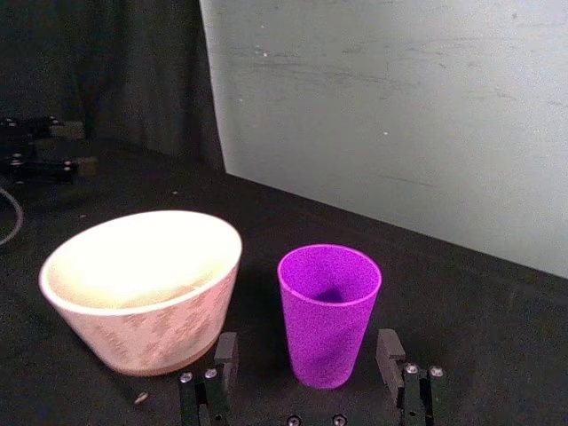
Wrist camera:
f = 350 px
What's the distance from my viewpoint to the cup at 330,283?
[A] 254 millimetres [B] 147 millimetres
A
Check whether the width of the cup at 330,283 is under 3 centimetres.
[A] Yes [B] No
B
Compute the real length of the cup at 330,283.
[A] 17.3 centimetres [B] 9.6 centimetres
B
